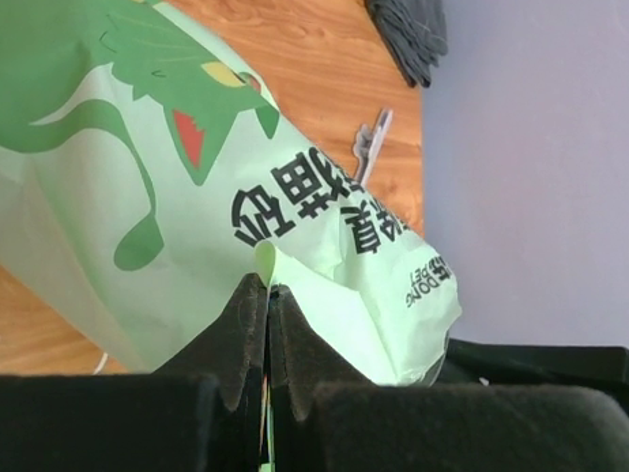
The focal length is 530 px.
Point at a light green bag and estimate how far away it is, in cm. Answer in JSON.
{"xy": [108, 150], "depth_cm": 18.0}
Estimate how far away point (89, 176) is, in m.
0.178
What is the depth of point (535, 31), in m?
0.709
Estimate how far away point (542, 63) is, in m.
0.707
